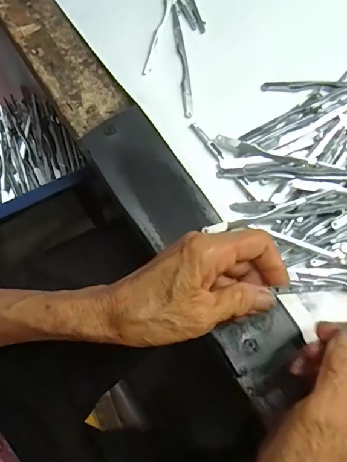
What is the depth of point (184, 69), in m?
0.343
